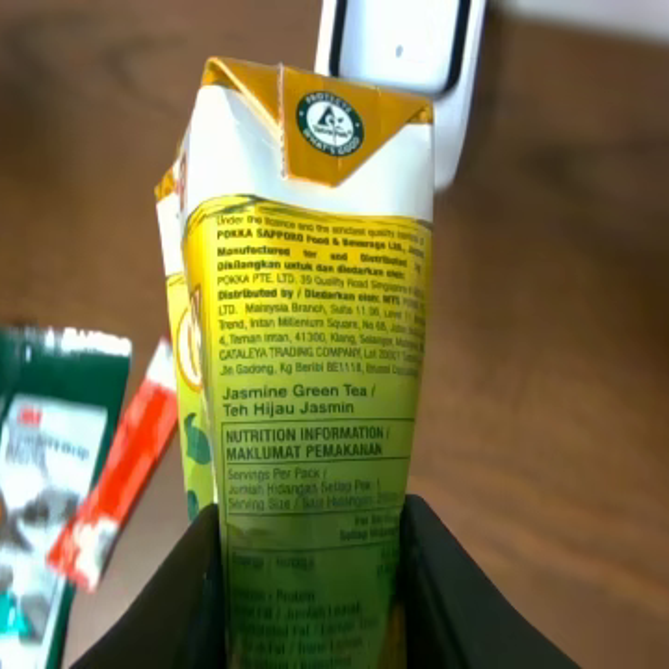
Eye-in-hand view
fingertips → the red packet:
29.5 cm.
